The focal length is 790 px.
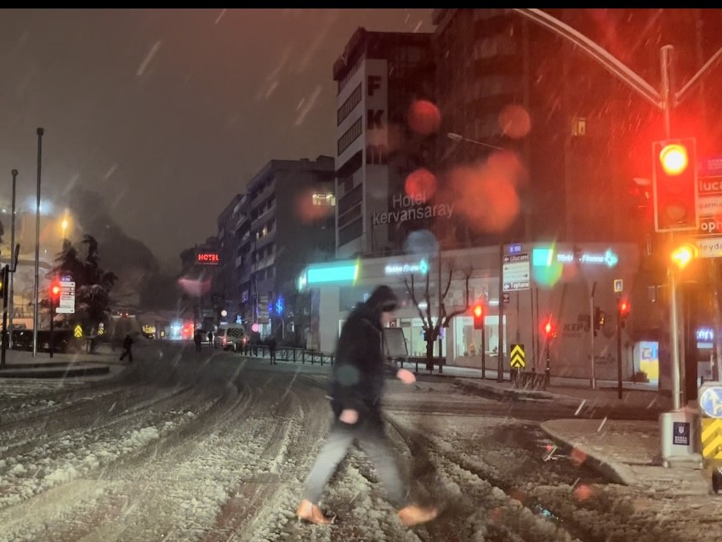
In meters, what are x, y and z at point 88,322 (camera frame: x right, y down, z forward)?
(-24.79, 4.71, 70.02)

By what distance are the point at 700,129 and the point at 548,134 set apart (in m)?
8.37

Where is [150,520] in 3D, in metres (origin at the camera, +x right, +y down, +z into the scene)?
(-1.82, 2.15, 6.68)

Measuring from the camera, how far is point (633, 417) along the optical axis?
1780 cm

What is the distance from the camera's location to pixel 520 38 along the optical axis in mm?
50504

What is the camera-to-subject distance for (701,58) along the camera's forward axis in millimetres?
43355

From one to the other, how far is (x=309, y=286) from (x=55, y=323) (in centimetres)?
2828

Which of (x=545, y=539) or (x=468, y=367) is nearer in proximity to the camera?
(x=545, y=539)

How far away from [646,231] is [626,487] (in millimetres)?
4291

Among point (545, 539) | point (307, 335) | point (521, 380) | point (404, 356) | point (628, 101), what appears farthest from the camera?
point (307, 335)

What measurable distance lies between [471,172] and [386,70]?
1673 cm

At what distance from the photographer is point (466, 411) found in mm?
18397

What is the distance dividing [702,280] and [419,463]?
26.1 ft

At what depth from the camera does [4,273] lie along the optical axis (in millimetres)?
27488

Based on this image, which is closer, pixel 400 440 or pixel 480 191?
pixel 400 440

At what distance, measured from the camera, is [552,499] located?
8.00 meters

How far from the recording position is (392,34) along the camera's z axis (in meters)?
66.3

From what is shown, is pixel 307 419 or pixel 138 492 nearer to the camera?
pixel 138 492

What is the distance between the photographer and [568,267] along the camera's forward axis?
40.5 metres

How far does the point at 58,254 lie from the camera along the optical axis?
7212cm

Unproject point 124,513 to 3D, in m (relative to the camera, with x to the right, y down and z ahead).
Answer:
(-2.11, 2.17, 6.92)

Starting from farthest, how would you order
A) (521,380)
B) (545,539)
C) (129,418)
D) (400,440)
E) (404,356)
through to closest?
1. (404,356)
2. (521,380)
3. (129,418)
4. (400,440)
5. (545,539)

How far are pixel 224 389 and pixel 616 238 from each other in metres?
26.5
